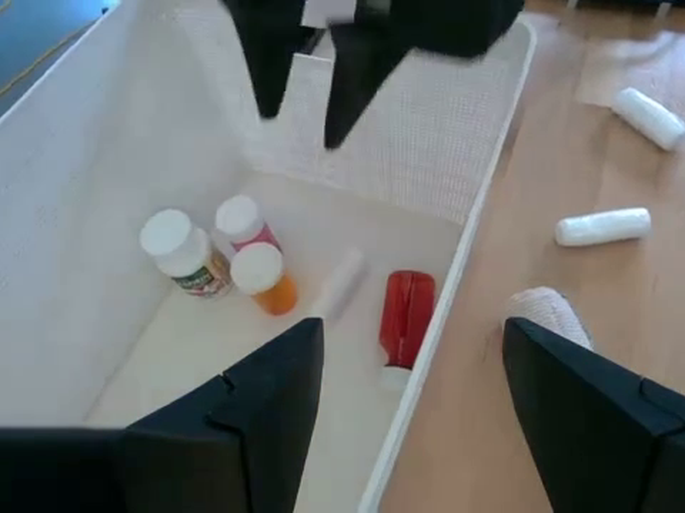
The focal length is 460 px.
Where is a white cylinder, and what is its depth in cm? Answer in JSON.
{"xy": [615, 225], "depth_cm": 42.1}
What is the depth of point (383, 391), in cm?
39.4
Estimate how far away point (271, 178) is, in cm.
52.3
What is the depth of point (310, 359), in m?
0.09
